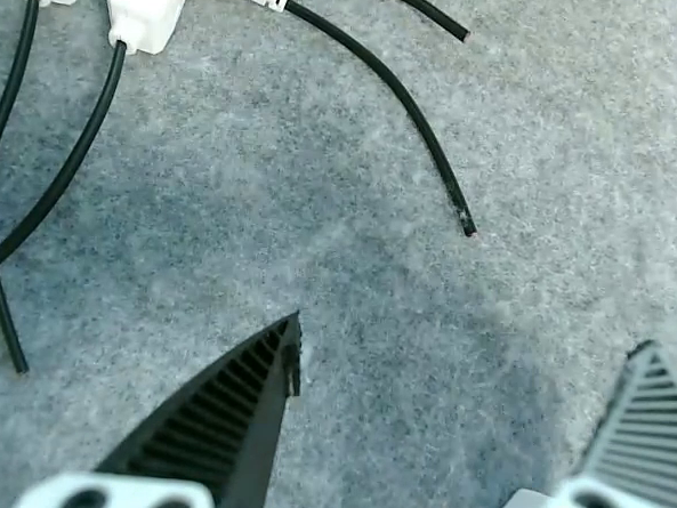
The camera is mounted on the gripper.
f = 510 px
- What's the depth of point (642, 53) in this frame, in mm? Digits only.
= 212
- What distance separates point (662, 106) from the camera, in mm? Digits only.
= 202
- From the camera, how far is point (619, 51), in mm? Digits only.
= 212
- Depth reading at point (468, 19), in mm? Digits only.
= 221
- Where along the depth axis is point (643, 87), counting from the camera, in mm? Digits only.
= 206
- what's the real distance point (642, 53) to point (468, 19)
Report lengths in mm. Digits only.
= 71
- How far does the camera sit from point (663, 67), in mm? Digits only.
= 209
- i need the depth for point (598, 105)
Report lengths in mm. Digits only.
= 202
